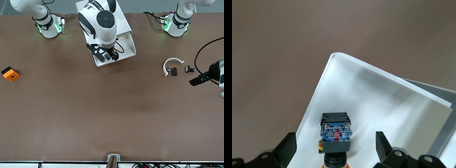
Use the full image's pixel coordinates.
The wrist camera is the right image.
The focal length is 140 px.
what is distance of the button seen at (336, 132) to the camera
Measure in cm.
=> 15.1
how much to move the arm left or right and up or down so it lines up with the button seen at (336, 132)
Measure in cm.
=> 0.1 right, 0.8 up
